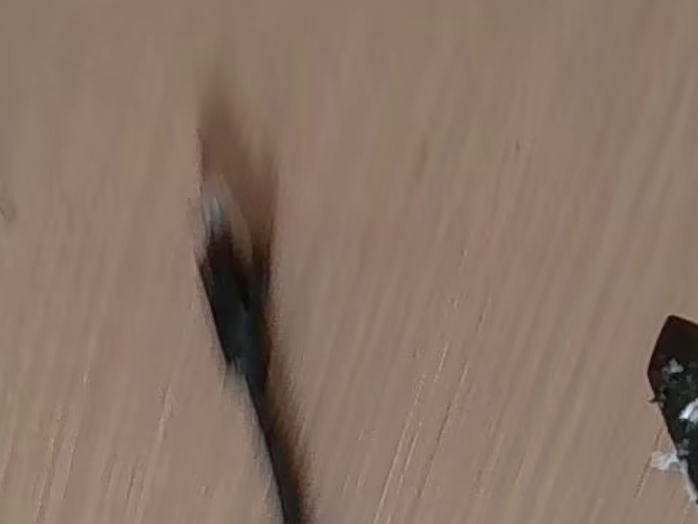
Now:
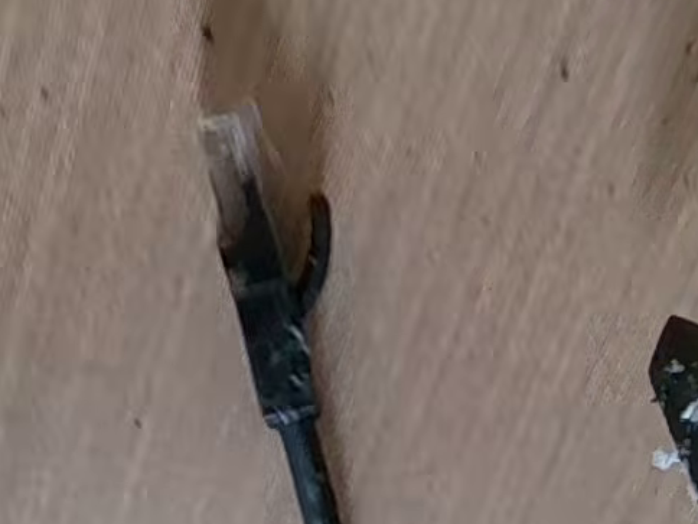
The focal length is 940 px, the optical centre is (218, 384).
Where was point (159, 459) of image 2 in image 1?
[180, 412]
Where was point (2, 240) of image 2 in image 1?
[88, 267]
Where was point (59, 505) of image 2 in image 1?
[118, 441]
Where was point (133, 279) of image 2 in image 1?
[164, 292]
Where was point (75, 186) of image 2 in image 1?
[130, 234]
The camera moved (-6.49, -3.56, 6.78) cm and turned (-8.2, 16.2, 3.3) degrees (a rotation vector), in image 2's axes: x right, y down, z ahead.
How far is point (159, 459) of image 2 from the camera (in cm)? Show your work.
Same point in image 1: (180, 412)
Lens distortion: small
Without the rotation = (180, 412) rotated by (8.2, -16.2, -3.3) degrees = (-100, 284)
Shift in x = -100 − 159 = -259 px
Pixels from centre = -100 − 218 = -318 px
Depth = (focal length × move right − pixels from centre × move ahead) / shift = (940 × (-6.49) − (-318) × 6.78) / (-259) = (-6100.6 − (-2156.04)) / (-259) = -3944.56 / (-259) = 15.2 cm
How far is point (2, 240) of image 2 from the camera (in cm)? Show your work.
Same point in image 1: (88, 267)
Lens distortion: small
Without the rotation = (88, 267) rotated by (8.2, -16.2, -3.3) degrees = (-223, 126)
Shift in x = -223 − 2 = -225 px
Pixels from centre = -223 − 218 = -441 px
Depth = (focal length × move right − pixels from centre × move ahead) / shift = (940 × (-6.49) − (-441) × 6.78) / (-225) = (-6100.6 − (-2989.98)) / (-225) = -3110.62 / (-225) = 13.8 cm
